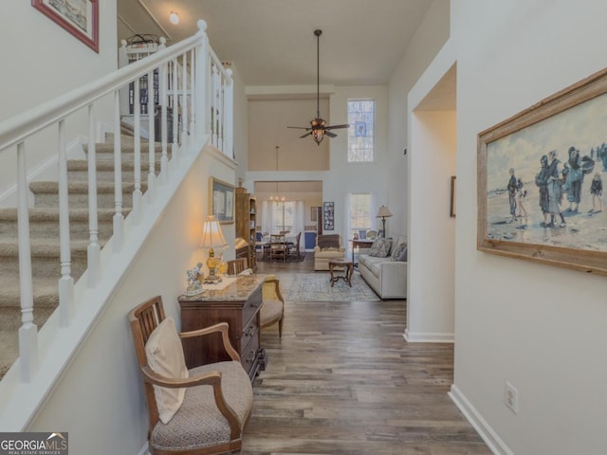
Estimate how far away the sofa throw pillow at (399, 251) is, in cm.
513.1
